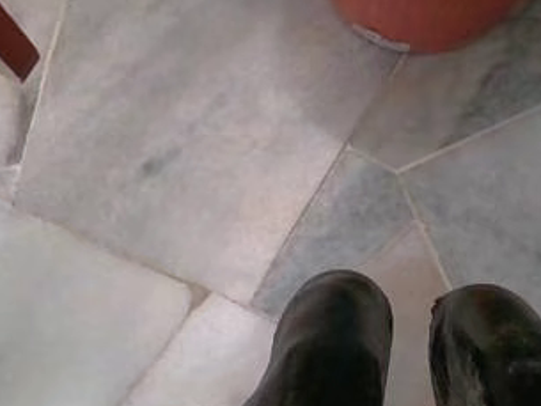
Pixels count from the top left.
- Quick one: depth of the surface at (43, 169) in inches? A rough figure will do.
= 26
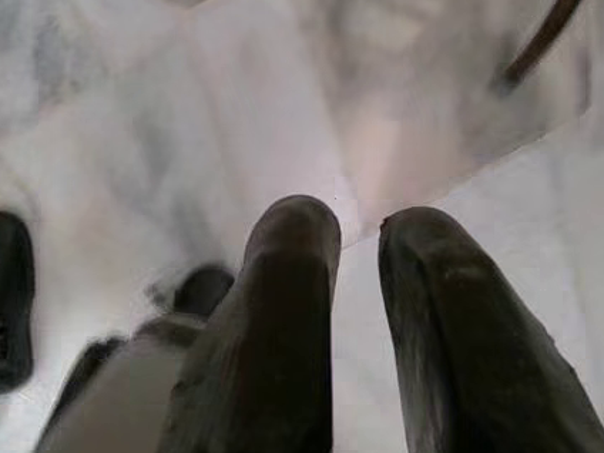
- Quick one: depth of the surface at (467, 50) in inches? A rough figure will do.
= 25
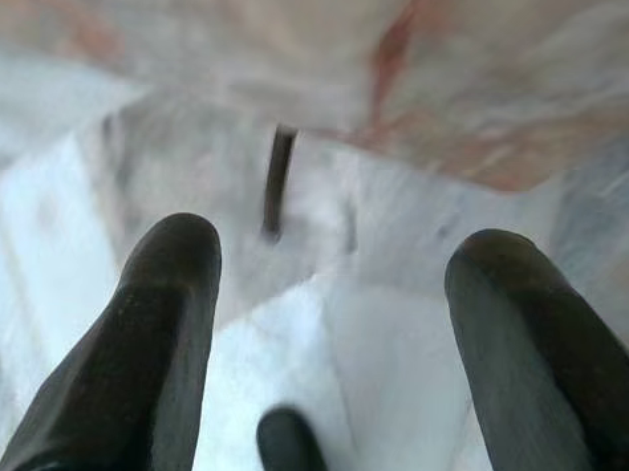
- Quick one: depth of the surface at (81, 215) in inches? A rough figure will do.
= 26
